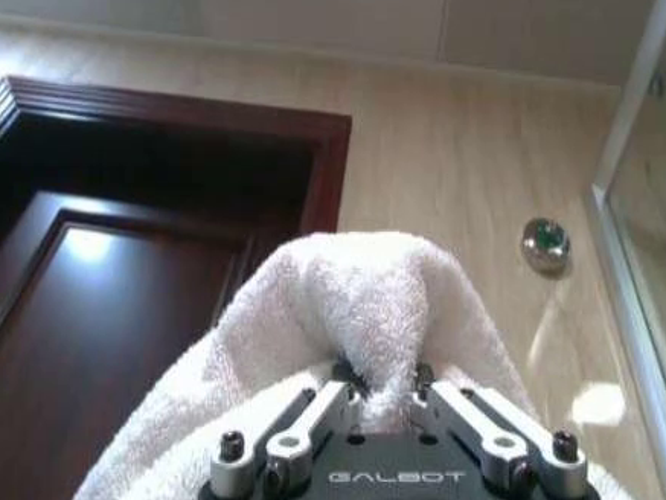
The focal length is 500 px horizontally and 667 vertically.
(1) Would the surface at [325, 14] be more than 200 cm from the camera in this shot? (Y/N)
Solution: N
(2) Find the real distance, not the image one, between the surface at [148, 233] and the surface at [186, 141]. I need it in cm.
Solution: My estimate is 17.6 cm.
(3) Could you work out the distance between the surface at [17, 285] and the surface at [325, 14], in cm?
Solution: roughly 82.5 cm
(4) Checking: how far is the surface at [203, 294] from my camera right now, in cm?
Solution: It's roughly 100.8 cm from the lens.
